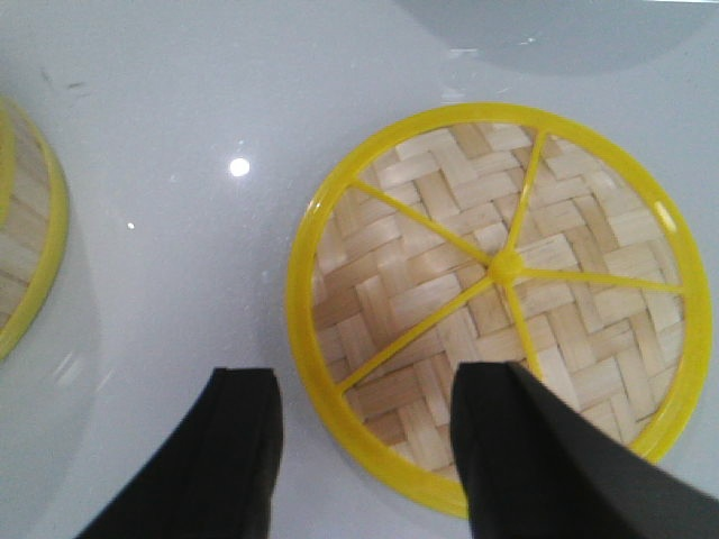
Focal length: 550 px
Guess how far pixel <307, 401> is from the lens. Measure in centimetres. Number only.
29.1
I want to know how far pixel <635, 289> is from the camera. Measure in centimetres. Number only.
27.7
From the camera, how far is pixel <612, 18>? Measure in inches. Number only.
14.6
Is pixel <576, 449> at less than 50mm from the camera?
no
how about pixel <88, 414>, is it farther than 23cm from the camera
yes
